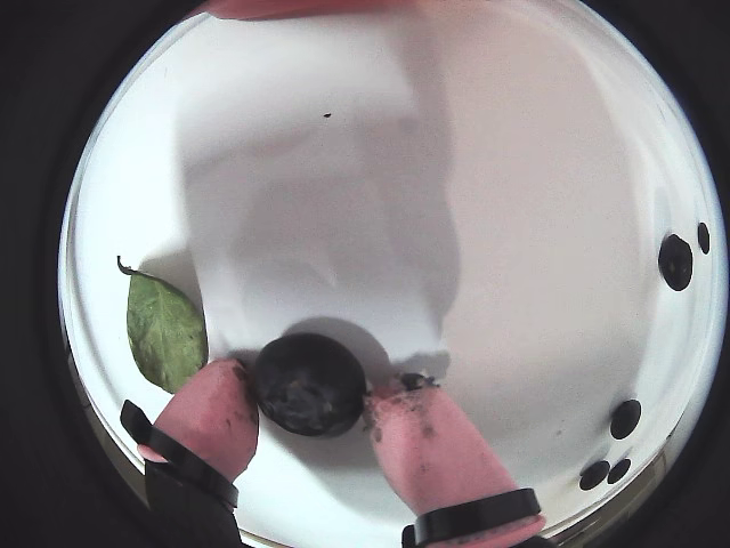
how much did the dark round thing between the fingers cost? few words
Can't tell from the photo.

depth from camera for the spot seen at column 479, row 171
I need it in inches.
4.4 inches

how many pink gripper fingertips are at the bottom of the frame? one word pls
Two

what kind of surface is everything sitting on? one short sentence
Everything is on a plain, smooth white surface.

